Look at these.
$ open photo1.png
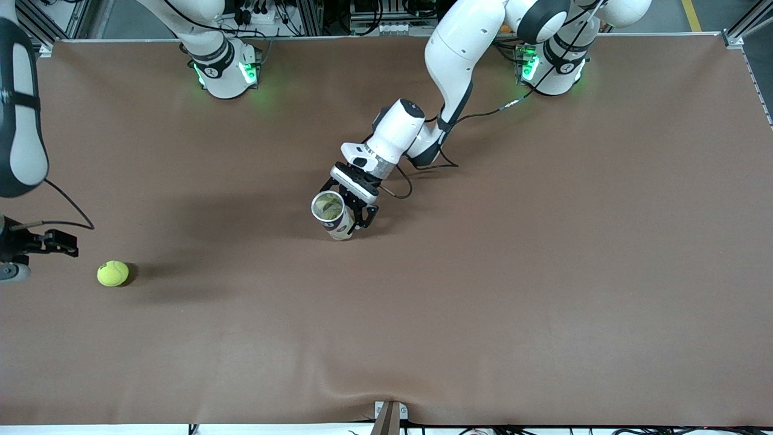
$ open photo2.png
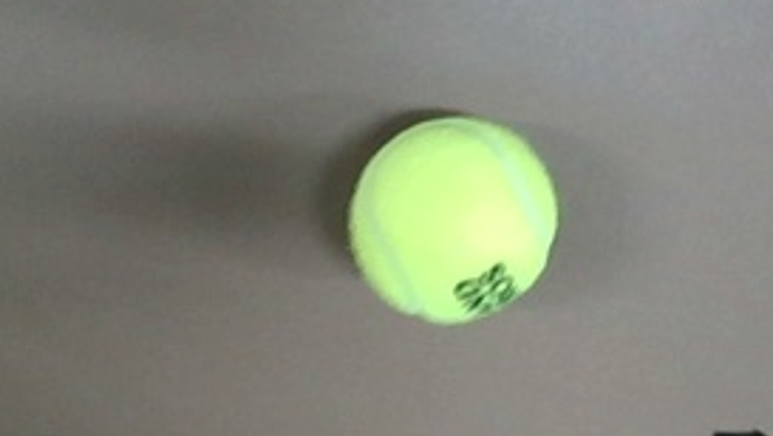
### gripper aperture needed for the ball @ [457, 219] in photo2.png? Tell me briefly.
Maybe 6.9 centimetres.

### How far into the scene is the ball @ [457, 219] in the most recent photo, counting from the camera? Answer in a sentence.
It's about 35.4 centimetres away.

